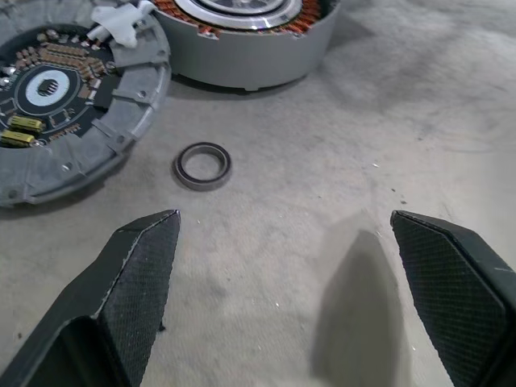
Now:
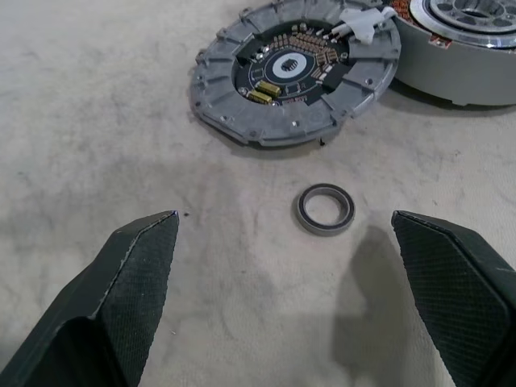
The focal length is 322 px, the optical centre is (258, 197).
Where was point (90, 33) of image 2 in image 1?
out of view
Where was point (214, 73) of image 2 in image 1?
out of view
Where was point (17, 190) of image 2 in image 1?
out of view
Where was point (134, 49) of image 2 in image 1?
out of view
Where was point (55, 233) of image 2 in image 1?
out of view
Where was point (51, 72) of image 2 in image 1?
out of view
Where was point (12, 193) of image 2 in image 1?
out of view
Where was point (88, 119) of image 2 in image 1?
out of view
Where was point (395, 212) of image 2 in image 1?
on the gripper
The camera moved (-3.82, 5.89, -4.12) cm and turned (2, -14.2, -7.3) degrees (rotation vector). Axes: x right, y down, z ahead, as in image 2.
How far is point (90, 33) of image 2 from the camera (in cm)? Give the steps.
Match in image 1: out of view, so can't triangulate
Estimated depth ~ 19.1 cm
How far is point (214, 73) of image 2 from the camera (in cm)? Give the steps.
Match in image 1: out of view, so can't triangulate
Estimated depth ~ 14.9 cm
